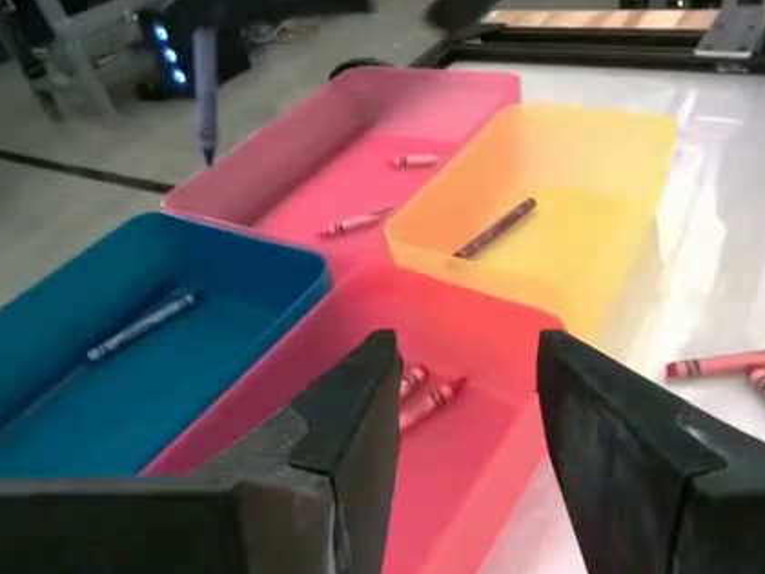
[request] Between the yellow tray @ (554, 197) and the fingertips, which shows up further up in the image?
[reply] the yellow tray @ (554, 197)
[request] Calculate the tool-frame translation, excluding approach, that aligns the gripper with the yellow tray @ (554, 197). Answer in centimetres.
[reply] right by 10.0 cm, then down by 5.8 cm
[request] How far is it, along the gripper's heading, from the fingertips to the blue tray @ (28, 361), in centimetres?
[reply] about 25.0 cm
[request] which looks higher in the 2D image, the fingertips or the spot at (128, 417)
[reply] the fingertips
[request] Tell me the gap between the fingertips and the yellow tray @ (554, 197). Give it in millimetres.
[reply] about 375 mm
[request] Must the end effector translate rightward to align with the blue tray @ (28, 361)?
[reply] no
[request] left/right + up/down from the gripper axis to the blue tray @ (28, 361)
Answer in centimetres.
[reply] left by 27.1 cm, then down by 14.5 cm
